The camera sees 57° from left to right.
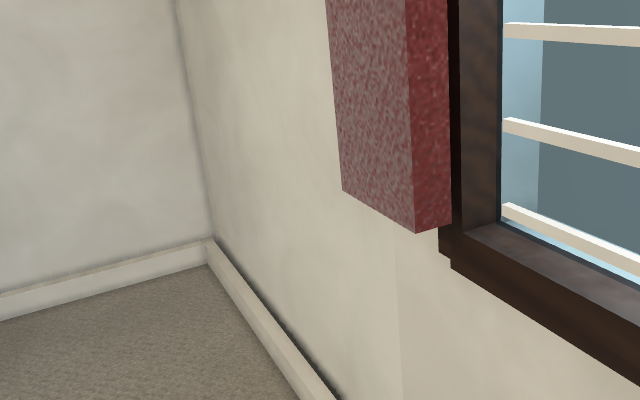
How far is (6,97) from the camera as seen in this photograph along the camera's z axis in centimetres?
232.9

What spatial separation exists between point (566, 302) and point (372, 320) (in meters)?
0.72

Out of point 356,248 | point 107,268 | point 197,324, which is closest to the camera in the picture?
point 356,248

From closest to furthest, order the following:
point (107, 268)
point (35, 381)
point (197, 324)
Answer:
point (35, 381)
point (197, 324)
point (107, 268)

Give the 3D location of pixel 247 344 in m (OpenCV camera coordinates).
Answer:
(-0.262, 0.523, 2.149)

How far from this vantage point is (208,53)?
217.3 centimetres

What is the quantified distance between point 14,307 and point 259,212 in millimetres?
1234

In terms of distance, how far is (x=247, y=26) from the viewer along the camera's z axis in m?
1.70

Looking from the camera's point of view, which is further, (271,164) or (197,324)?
(197,324)

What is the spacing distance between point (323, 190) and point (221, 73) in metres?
0.82

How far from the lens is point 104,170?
100.94 inches

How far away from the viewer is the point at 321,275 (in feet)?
5.32

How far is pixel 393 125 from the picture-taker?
2.593 feet

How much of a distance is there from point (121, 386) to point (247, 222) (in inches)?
27.99

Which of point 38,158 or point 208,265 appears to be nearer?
point 38,158

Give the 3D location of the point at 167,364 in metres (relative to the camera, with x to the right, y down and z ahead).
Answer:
(-0.535, 0.577, 2.083)

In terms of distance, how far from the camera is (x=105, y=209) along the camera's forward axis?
261.3 cm

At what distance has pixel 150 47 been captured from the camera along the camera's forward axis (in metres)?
2.50

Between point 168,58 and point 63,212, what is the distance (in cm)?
79.8

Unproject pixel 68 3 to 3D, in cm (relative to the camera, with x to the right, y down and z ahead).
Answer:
(-98.5, -76.9, 232.6)

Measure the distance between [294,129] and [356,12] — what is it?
0.75 m

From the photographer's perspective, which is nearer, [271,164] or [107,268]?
[271,164]

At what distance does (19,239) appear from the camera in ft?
8.20
